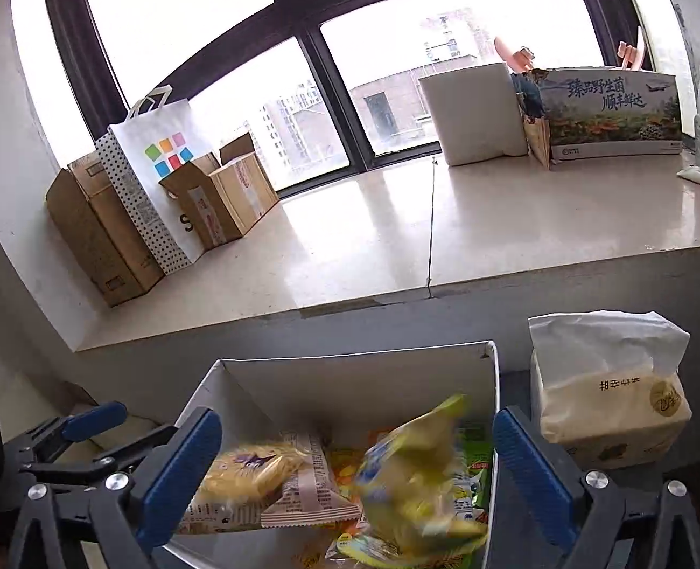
In the comparison between the tissue pack @ (607, 390) and the surface at (366, 548), the closer to the camera is the surface at (366, 548).
The surface at (187, 168) sits 62 cm from the camera.
As far as I can tell, the surface at (152, 177) is 64 cm from the camera.
Between the surface at (545, 276) and the surface at (299, 147), the one closer to the camera is the surface at (545, 276).
The camera sees the surface at (106, 492) at a depth of 5 cm.
